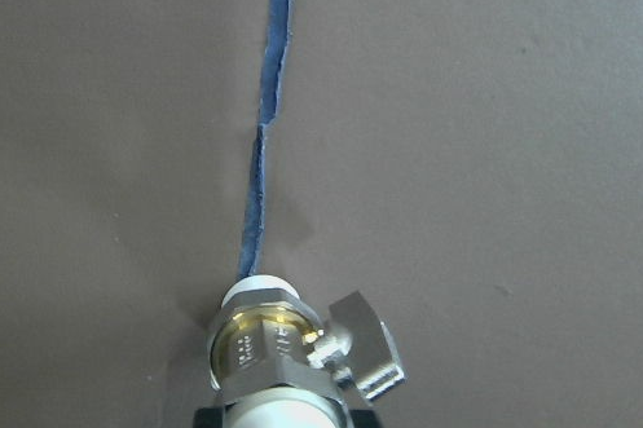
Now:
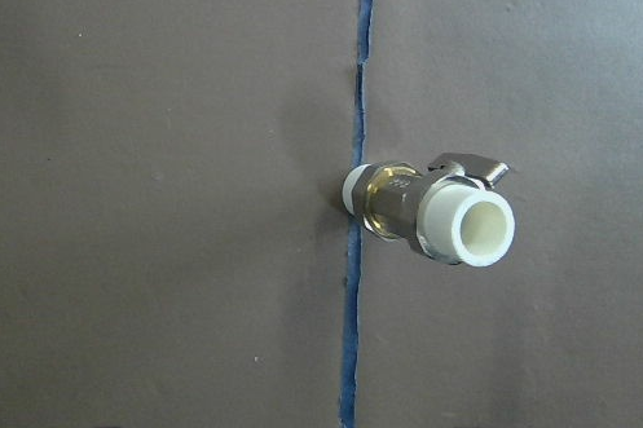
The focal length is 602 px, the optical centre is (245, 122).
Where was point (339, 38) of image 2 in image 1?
[230, 86]
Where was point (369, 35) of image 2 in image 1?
[279, 83]
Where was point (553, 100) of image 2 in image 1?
[586, 192]
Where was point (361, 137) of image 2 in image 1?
[256, 232]
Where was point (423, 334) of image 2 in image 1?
out of view
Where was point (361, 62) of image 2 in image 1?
[262, 124]
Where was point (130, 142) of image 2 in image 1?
out of view
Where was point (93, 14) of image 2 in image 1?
out of view
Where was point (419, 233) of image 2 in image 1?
out of view
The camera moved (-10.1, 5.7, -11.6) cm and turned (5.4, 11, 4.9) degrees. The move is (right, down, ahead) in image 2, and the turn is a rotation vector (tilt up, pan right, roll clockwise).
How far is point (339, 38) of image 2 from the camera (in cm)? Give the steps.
Match in image 1: (230, 86)
Lens distortion: small
Without the rotation = (230, 86) rotated by (-5.4, -11, -4.9) degrees = (112, 149)
Shift in x = 112 - 339 = -227 px
Pixels from centre = 112 - 245 = -133 px
Depth = (focal length * move right - pixels from centre * move ahead) / shift = (602 * (-10.1) - (-133) * (-11.6)) / (-227) = (-6080.2 - 1542.8) / (-227) = -7623 / (-227) = 33.6 cm
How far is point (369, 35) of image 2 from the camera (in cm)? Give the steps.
Match in image 1: (279, 83)
Lens distortion: small
Without the rotation = (279, 83) rotated by (-5.4, -11, -4.9) degrees = (162, 142)
Shift in x = 162 - 369 = -207 px
Pixels from centre = 162 - 245 = -83 px
Depth = (focal length * move right - pixels from centre * move ahead) / shift = (602 * (-10.1) - (-83) * (-11.6)) / (-207) = (-6080.2 - 962.8) / (-207) = -7043 / (-207) = 34.0 cm
